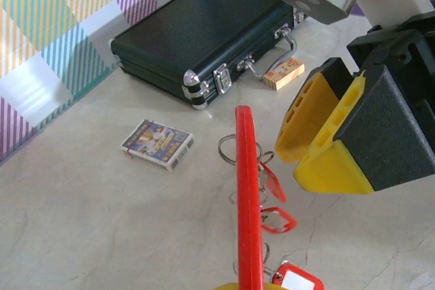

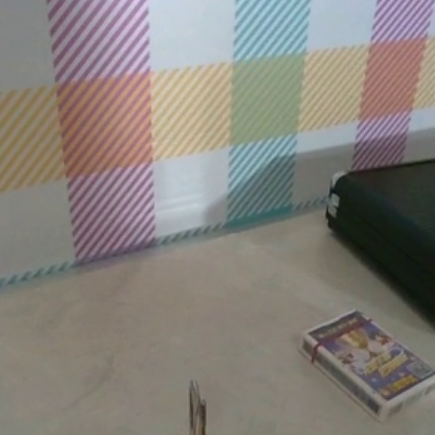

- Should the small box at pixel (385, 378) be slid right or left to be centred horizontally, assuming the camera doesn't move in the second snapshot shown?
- left
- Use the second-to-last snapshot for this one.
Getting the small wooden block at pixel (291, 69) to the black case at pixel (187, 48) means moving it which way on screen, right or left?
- left
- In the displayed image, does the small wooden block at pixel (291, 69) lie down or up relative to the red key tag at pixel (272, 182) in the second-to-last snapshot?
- up
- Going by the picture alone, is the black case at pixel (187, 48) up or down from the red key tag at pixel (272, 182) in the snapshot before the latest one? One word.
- up
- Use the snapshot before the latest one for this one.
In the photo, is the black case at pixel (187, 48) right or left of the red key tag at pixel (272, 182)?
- left
